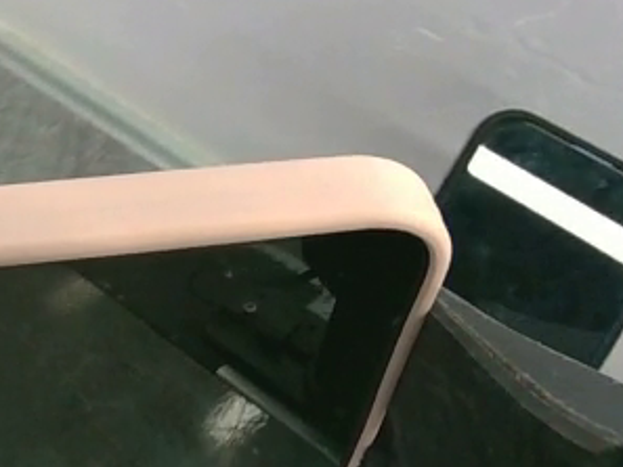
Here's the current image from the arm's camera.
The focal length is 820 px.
How far is the phone near (143, 401) from me, looking through this camera, in cm?
=> 12.8 cm
Could you tell me how far apart point (5, 447) and point (229, 367) really are, in cm?
=> 3.9 cm
What's the z-distance of point (244, 105) from the camera, in cm?
=> 46.6 cm
What depth does the camera see point (5, 447) at, in cm?
=> 12.7 cm
Please report the distance between the lens and point (105, 36). (in cm)
=> 47.2 cm
Which of point (338, 42) and point (229, 367) is at the front, depth-wise?
=> point (229, 367)
